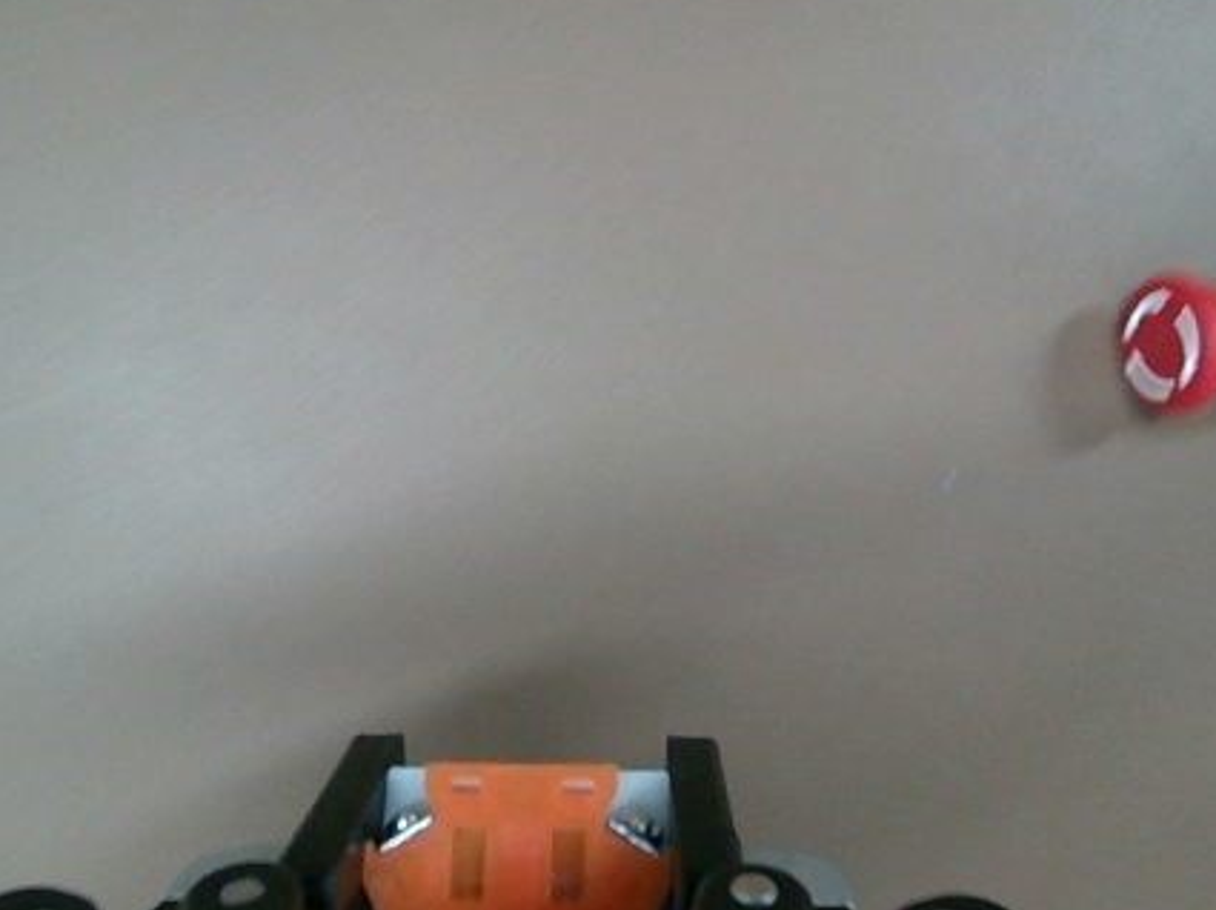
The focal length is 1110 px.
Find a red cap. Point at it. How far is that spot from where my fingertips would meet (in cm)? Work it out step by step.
Where the fingertips would meet: pixel (528, 800), depth ≈ 16.4 cm
Red cap: pixel (1191, 333), depth ≈ 29.2 cm
Ahead = object depth - fingertip depth = 29.2 - 16.4 = 12.8 cm
Right of the fingertips ≈ 16.7 cm
Down from the fingertips ≈ -7.5 cm
Straight-line distance = √(ahead² + right² + down²) = √(12.8² + 16.7² + (-7.5)²) = 22.3 cm
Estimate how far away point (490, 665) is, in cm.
27.7
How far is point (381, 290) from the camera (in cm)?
28.1
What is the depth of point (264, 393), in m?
0.273
